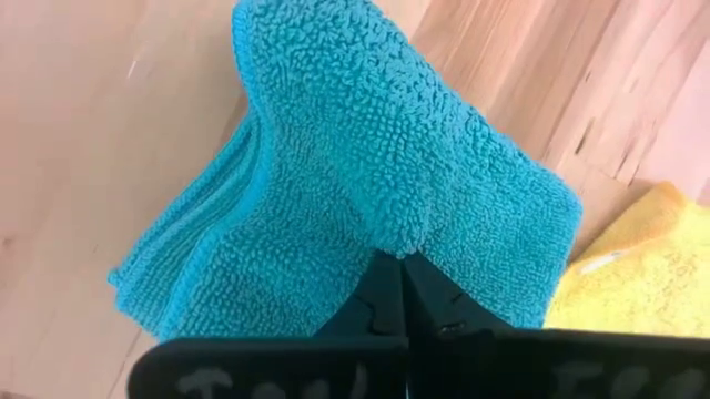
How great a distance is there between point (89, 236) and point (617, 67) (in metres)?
0.23

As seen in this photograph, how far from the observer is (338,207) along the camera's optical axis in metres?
0.11

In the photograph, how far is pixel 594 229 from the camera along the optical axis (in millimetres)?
175

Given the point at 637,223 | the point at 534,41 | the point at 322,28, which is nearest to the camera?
the point at 322,28

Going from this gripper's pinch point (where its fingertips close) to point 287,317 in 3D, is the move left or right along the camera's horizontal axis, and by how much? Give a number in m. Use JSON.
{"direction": "left", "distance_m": 0.032}

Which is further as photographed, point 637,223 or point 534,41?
point 637,223

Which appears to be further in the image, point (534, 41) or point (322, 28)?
point (534, 41)

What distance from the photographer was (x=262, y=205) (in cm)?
11.5

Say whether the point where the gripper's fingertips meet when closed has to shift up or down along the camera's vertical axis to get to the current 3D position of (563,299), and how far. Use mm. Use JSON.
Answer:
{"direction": "down", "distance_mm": 29}

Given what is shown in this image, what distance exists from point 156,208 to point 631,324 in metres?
0.23

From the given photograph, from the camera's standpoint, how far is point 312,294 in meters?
0.12

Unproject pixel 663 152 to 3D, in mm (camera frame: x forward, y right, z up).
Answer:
(178, 154, 25)

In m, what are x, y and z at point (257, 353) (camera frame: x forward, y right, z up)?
(0.035, -0.010, -0.015)

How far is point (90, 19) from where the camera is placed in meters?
0.12

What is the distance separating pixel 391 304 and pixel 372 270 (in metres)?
0.02

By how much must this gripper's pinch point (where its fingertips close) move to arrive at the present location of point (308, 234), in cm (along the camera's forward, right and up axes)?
(0.6, -2.6, 0.8)

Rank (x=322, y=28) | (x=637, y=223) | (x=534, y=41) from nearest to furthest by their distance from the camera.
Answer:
(x=322, y=28) < (x=534, y=41) < (x=637, y=223)

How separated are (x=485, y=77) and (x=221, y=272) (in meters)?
0.13

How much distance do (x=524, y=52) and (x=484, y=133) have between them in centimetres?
5.3

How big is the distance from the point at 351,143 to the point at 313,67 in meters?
0.03

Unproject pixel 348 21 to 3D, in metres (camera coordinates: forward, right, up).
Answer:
(0.107, -0.002, 0.054)

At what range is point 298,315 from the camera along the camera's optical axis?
11.5 cm

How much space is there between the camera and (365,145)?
110 millimetres

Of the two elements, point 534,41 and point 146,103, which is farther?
point 534,41

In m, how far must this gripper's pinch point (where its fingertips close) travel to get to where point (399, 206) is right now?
0.02

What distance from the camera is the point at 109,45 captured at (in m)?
0.12

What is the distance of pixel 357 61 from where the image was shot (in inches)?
4.26
